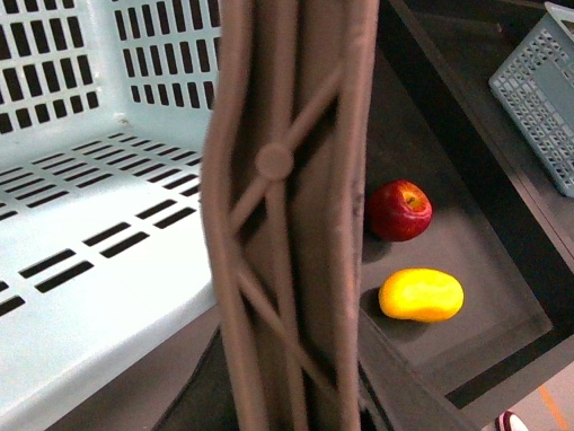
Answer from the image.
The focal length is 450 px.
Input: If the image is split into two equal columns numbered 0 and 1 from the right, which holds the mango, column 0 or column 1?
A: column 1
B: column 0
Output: B: column 0
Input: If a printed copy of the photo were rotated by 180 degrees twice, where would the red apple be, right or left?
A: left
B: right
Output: B: right
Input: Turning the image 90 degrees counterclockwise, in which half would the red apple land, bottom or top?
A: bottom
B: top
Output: B: top
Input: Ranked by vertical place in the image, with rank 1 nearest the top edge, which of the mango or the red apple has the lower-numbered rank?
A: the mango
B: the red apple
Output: B: the red apple
